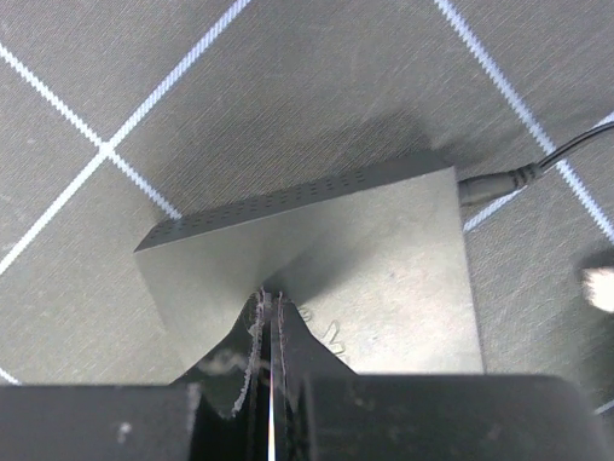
estimated depth of the spot at (382, 268) (cm)	14.6
proximity winner the spot at (433, 184) vs the spot at (110, 408)	spot at (110, 408)
Distance (the spot at (110, 408), the spot at (436, 209)) (cm)	12.1
the spot at (436, 209) camera range (cm)	14.0
sensor-to-spot at (542, 38) distance (cm)	14.8
depth at the spot at (464, 179) (cm)	16.1
